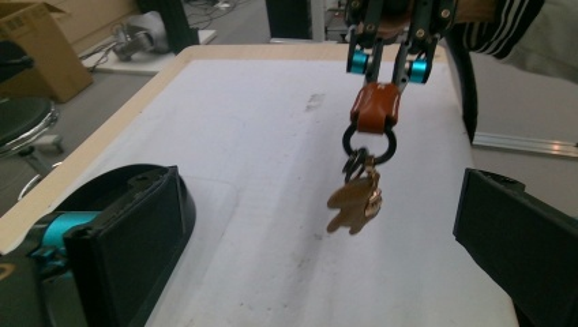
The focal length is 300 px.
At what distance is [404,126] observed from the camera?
409 mm

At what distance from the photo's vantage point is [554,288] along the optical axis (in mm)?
63

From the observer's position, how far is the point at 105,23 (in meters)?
2.690

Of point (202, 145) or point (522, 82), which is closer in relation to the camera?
point (202, 145)

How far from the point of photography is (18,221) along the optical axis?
0.382 m

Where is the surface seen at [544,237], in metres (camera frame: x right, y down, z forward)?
(0.057, 0.017, 0.065)

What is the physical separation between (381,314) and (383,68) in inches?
16.35

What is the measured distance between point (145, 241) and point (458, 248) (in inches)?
11.38

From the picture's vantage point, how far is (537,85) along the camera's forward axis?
60.43 inches

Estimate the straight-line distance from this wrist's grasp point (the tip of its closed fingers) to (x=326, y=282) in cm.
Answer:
18.5

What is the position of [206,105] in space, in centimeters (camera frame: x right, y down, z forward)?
(-14.0, -9.8, 50.1)

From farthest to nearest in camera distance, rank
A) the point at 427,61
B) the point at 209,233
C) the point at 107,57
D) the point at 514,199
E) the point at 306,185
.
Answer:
the point at 107,57, the point at 306,185, the point at 209,233, the point at 427,61, the point at 514,199

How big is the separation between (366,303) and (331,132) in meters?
0.230

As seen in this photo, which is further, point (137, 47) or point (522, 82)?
point (137, 47)

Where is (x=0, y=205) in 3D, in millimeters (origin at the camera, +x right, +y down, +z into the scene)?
(-1334, 192, 1360)

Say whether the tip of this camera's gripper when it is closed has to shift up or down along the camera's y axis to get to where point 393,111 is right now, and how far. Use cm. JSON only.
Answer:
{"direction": "up", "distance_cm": 3.4}

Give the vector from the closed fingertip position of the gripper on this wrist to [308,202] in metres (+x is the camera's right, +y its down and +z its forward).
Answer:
(0.012, 0.036, 0.220)

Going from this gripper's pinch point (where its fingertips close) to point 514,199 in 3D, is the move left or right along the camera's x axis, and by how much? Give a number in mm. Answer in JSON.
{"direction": "right", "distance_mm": 47}

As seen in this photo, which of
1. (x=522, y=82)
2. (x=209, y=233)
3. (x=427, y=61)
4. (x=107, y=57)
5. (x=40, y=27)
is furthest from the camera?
(x=107, y=57)

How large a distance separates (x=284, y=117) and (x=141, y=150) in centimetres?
21.7

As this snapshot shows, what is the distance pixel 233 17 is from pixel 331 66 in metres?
2.705

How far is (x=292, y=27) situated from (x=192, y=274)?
2.113 m

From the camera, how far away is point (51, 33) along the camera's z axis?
1813 millimetres

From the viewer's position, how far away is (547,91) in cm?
148.5

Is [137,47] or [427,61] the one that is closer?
[427,61]

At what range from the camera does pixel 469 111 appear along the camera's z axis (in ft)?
1.245

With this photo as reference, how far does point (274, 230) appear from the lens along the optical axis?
31.2 cm
